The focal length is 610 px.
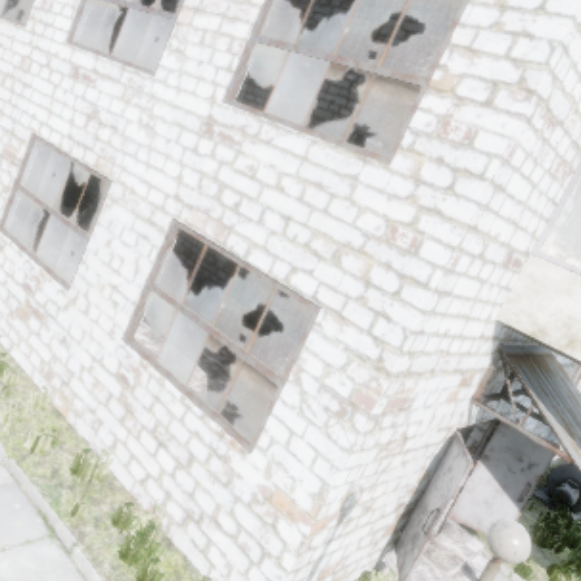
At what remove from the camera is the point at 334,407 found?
7.49 metres

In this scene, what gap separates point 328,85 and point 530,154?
41.0ft

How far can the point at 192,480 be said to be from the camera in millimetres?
8521

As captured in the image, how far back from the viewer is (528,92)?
6.58 meters

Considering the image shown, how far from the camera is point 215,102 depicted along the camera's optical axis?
28.9 ft

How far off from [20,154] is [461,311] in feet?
28.7

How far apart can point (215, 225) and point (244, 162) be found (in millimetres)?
980

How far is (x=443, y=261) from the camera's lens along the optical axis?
22.7ft

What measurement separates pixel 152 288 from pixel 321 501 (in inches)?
153

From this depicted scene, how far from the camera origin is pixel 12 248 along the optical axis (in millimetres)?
11332

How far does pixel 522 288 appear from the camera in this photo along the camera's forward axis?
9061 millimetres

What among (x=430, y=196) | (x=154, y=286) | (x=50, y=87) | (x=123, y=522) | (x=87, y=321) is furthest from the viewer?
(x=50, y=87)

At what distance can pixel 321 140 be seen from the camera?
308 inches

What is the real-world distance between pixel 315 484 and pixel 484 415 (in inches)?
190

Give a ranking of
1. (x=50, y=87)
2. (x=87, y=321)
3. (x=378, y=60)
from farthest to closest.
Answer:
(x=378, y=60), (x=50, y=87), (x=87, y=321)

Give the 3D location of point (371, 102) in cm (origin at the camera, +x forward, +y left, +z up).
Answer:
(1792, -221, 548)

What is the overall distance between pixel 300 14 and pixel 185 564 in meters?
16.8

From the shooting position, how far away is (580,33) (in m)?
6.71

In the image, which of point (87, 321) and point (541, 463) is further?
point (541, 463)

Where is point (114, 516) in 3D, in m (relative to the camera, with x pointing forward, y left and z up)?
(8.24, 2.41, -3.01)

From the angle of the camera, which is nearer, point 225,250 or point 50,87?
point 225,250

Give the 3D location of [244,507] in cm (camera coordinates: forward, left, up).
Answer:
(805, 65, -271)

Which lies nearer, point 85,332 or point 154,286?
point 154,286
